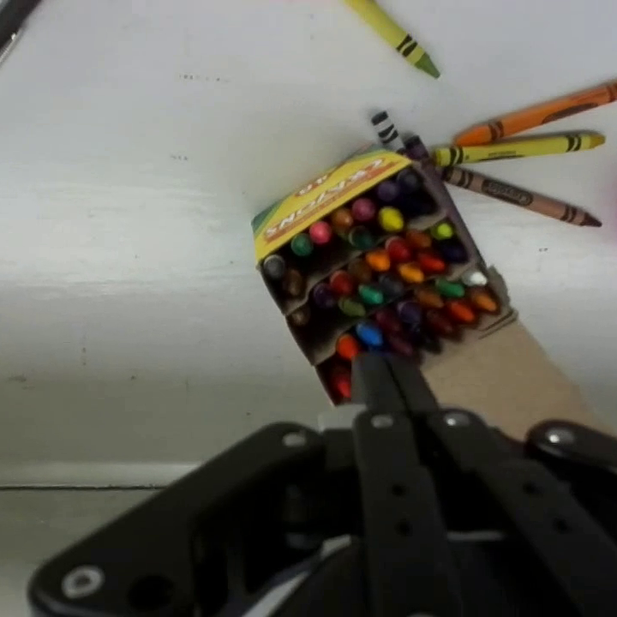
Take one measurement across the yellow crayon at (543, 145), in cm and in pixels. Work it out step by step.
True size ≈ 8.6 cm
Endpoints: (434, 158), (604, 138)
Apparent size = √((604 - 434)² + (158 - 138)²) = 171 px
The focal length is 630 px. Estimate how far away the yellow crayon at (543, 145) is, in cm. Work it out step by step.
Distance from the camera = focal length × true size / apparent size = 630 × 8.6 / 171 = 31.7 cm
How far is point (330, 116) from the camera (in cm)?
31.3
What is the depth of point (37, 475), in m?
0.377
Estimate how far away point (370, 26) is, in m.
0.298
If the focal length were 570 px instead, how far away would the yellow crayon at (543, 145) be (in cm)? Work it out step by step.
Distance from the camera = focal length × true size / apparent size = 570 × 8.6 / 171 = 28.7 cm
